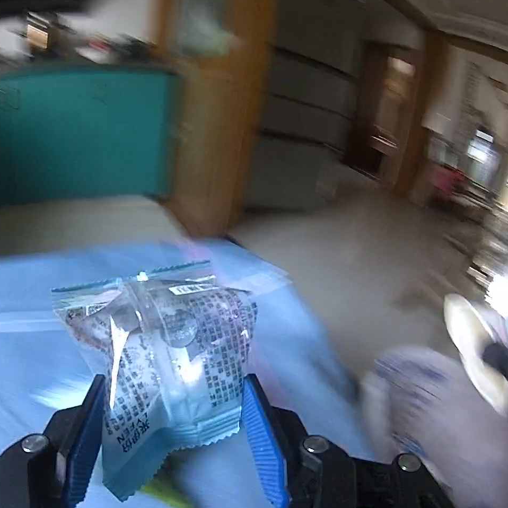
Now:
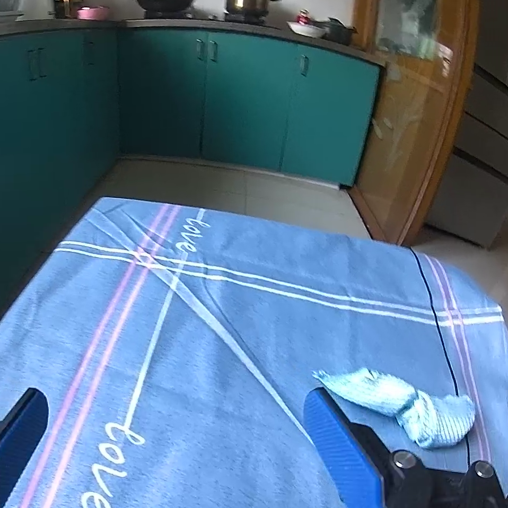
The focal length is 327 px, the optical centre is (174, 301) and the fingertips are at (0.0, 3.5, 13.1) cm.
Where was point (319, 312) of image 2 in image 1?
[55, 336]
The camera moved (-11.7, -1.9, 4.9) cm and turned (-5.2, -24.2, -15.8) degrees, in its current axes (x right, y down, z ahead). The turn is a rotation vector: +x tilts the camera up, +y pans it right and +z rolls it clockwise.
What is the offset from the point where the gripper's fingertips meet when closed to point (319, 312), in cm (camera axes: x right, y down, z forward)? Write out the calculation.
In image 1: (55, 336)
Lens distortion: too large to triangulate
Depth by eye ≈ 28.1 cm
Right of the camera ≈ 13.4 cm
Down from the camera ≈ 1.0 cm
From the fingertips = (right, down, depth) - fingertips = (13.4, 1.0, 28.1) - (0.0, 3.5, 13.1) = (13.4, -2.5, 15.0) cm
Between the fingers? no
